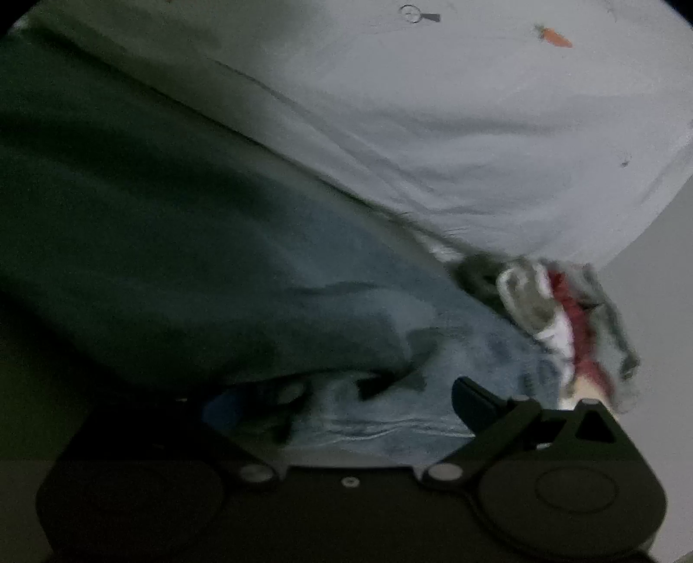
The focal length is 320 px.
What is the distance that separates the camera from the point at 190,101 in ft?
0.86

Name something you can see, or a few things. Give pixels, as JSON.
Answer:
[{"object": "jeans", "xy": [411, 367]}]

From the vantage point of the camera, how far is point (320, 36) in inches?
9.84

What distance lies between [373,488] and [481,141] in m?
0.42

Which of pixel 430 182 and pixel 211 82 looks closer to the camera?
pixel 211 82

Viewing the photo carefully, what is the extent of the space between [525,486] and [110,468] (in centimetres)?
8.2

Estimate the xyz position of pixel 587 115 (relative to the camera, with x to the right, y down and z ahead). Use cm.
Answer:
(37.1, -29.0, 34.1)

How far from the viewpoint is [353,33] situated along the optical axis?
0.828 ft

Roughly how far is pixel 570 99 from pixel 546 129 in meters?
0.07

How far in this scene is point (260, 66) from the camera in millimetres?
261

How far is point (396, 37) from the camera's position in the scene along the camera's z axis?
259mm

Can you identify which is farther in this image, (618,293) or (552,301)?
(618,293)

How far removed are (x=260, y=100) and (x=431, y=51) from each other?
0.20 metres

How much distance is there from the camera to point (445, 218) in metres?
0.47

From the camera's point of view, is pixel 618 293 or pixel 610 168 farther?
pixel 618 293

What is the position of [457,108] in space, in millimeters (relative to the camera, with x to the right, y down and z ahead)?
(126, -228, 321)

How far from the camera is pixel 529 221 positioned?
490mm

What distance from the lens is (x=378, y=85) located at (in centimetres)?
29.4
